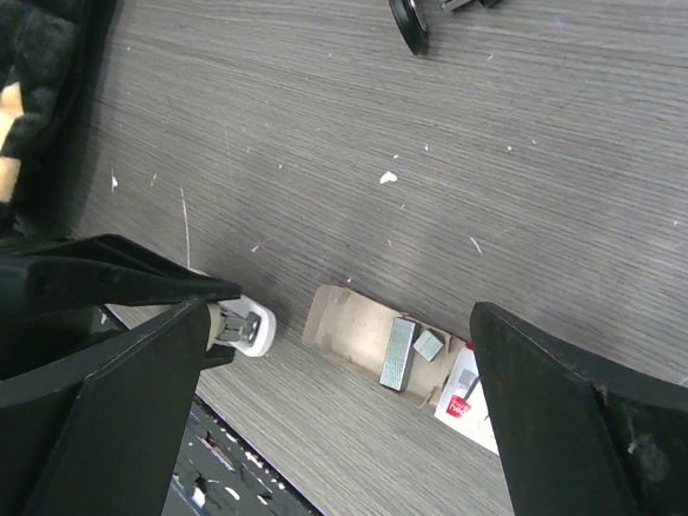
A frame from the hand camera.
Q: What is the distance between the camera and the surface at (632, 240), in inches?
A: 7.8
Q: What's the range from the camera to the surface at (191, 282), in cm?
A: 24.0
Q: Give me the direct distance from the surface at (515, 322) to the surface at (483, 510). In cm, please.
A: 14.3
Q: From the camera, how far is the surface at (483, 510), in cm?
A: 21.9
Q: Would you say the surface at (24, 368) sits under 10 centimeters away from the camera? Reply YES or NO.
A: NO
